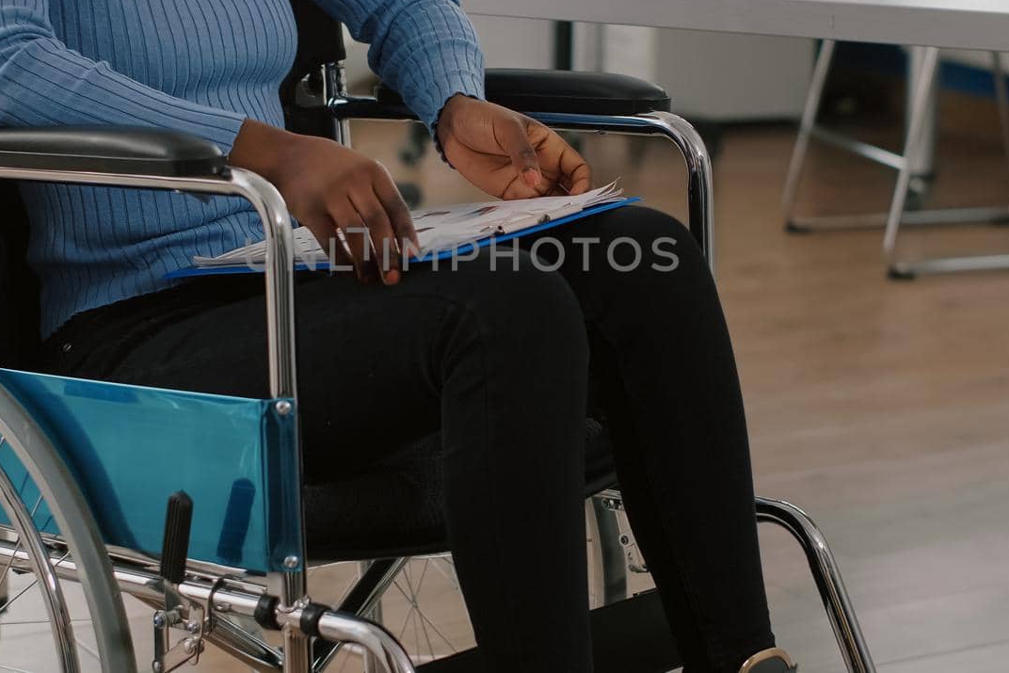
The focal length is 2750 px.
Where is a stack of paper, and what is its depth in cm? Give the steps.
Pixel: (440, 227)
Edge pixels: (184, 272), (635, 200)
Apparent span = sqrt((635 - 184)^2 + (272 - 200)^2) = 457 px
Real span: about 35.9 cm
Distance = focal length * real span / apparent span = 2750 * 35.9 / 457 = 216.0 cm
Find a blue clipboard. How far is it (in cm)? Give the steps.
Pixel: (420, 261)
Edge pixels: (171, 279), (636, 201)
Apparent span = sqrt((636 - 171)^2 + (279 - 201)^2) = 471 px
Real span: about 35.9 cm
Distance = focal length * real span / apparent span = 2750 * 35.9 / 471 = 209.6 cm
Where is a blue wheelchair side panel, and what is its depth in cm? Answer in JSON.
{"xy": [141, 467], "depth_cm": 208.1}
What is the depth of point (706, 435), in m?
2.145
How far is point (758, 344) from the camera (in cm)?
401.9
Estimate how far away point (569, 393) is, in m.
2.034
